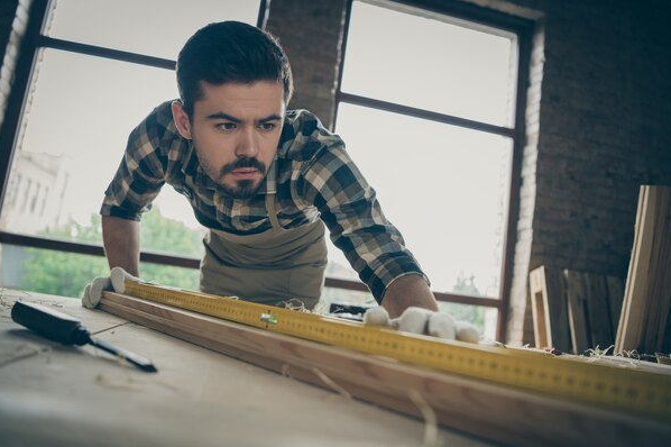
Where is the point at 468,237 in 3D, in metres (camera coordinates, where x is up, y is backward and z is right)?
(-0.13, -3.86, 1.24)

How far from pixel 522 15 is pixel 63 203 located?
14.4ft

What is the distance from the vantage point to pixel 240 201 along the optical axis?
1681 mm

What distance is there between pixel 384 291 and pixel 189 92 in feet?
3.48

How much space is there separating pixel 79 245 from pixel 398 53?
3215 millimetres

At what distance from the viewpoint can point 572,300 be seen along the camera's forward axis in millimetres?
3340

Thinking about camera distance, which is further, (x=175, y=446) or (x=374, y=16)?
(x=374, y=16)

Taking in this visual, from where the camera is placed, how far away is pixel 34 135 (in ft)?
10.8

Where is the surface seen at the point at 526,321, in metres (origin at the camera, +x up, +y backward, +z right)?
(-0.83, -3.48, 1.61)

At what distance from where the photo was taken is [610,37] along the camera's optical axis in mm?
3989

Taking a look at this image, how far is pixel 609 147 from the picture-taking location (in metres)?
3.84

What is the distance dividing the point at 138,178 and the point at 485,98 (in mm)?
3313

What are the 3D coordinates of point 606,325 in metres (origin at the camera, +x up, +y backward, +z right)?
(-0.81, -3.29, 2.16)

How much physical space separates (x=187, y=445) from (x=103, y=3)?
13.5 ft

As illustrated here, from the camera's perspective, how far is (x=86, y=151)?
11.0 ft

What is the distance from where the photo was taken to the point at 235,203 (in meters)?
1.70

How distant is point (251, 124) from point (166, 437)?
1253 mm

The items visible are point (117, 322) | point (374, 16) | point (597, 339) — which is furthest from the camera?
point (374, 16)

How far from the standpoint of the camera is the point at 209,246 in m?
2.10

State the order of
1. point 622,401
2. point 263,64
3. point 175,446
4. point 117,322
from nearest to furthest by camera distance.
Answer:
point 175,446 < point 622,401 < point 117,322 < point 263,64

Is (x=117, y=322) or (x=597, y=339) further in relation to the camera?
(x=597, y=339)

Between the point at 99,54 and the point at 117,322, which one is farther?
the point at 99,54

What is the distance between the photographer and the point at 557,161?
3734 mm
